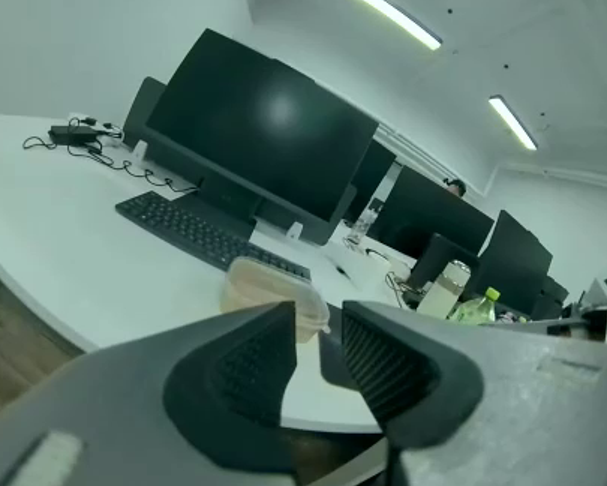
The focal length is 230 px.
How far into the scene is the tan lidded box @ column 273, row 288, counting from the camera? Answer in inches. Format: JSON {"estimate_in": 17}
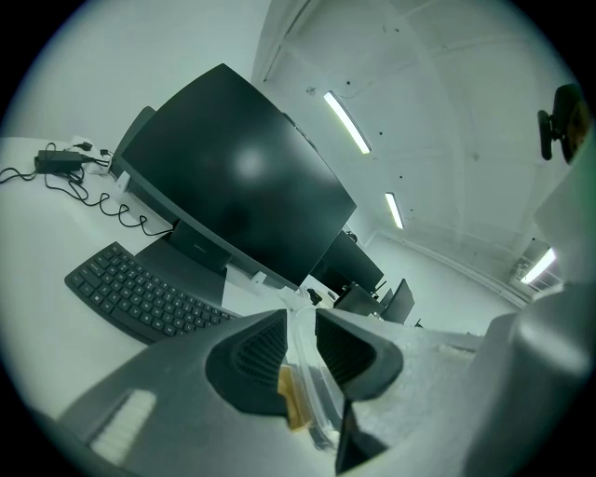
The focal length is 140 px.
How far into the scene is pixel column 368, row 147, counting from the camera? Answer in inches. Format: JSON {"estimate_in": 75}
